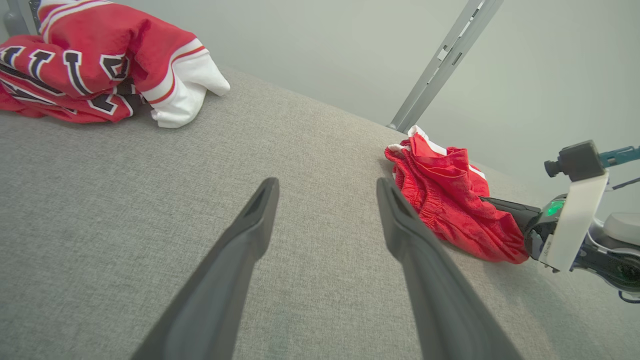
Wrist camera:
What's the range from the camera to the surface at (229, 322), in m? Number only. 0.062
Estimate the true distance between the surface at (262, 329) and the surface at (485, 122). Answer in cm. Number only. 87.1
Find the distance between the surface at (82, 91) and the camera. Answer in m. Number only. 0.190
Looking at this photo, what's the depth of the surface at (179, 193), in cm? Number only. 20.2
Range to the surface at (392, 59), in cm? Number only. 66.1
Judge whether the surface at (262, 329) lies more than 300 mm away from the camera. no
